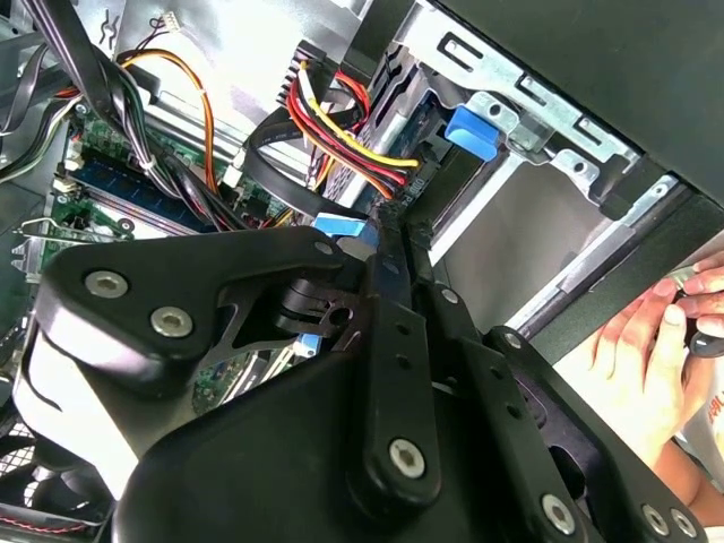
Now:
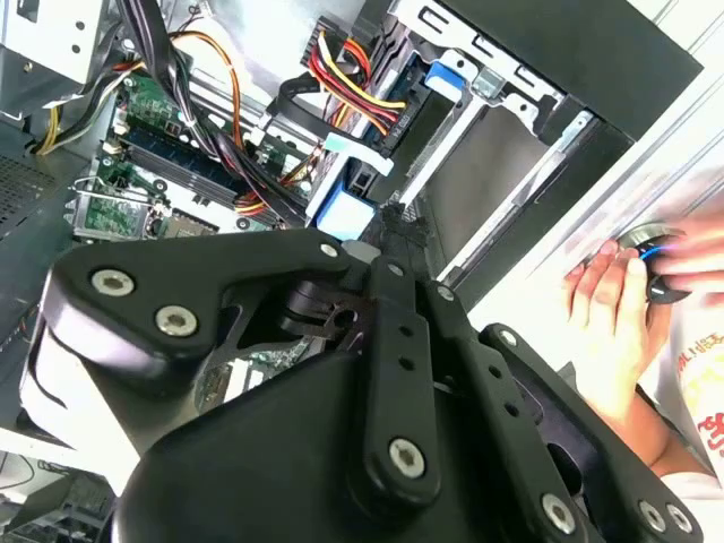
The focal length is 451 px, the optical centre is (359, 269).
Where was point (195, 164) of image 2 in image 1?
[163, 204]
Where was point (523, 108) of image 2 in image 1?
[578, 167]
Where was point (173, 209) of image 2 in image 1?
hidden
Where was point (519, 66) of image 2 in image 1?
[581, 116]
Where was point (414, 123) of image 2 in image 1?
[430, 188]
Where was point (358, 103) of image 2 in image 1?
[351, 159]
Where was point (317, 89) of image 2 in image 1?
[300, 136]
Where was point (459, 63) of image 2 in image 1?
[493, 109]
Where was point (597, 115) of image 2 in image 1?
[686, 182]
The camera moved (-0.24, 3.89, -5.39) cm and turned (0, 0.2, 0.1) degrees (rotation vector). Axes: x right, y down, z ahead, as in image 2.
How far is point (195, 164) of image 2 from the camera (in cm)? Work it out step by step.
Same point in image 1: (163, 204)
Lens distortion: small
With the camera's turn undone = (163, 204) rotated by (0, -0.2, -0.1) degrees = (161, 204)
Shift in y = 204 - 164 = 40 px
Pixels from centre = 204 - 269 = -65 px
Depth = (focal length * move down - pixels from centre * move ahead) / shift = (451 * 3.89 - (-65) * (-5.39)) / 40 = (1754.39 - 350.35) / 40 = 1404.04 / 40 = 35.1 cm
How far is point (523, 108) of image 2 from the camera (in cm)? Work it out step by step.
Same point in image 1: (578, 167)
Lens distortion: small
With the camera's turn undone = (578, 167) rotated by (0, -0.2, -0.1) degrees = (576, 167)
Shift in y = 167 - 108 = 59 px
Pixels from centre = 167 - 269 = -102 px
Depth = (focal length * move down - pixels from centre * move ahead) / shift = (451 * 3.89 - (-102) * (-5.39)) / 59 = (1754.39 - 549.78) / 59 = 1204.61 / 59 = 20.4 cm
